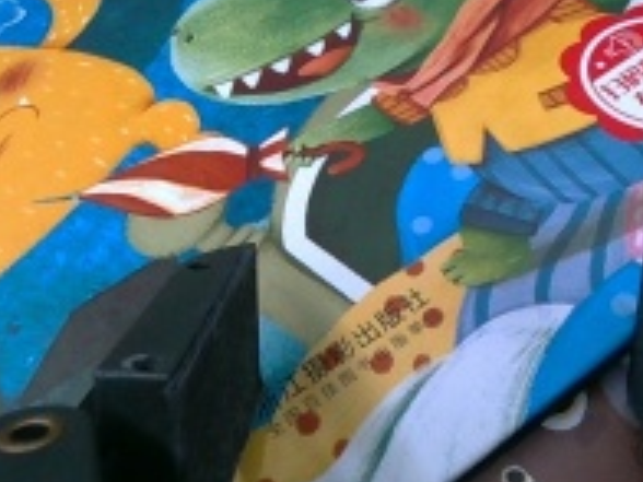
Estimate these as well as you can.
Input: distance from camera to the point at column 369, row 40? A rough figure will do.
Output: 0.15 metres
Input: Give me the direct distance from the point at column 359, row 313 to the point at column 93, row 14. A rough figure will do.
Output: 0.11 metres
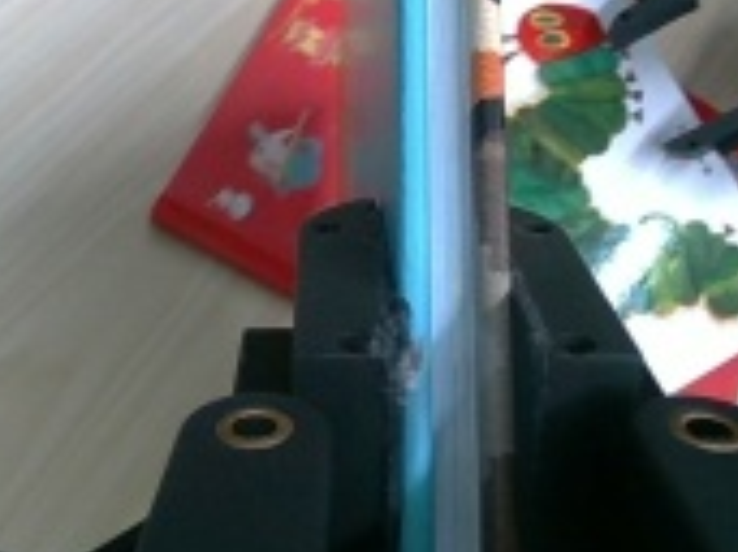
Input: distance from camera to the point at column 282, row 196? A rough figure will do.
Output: 0.36 metres
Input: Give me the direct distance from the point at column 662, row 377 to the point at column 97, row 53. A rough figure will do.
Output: 0.26 metres
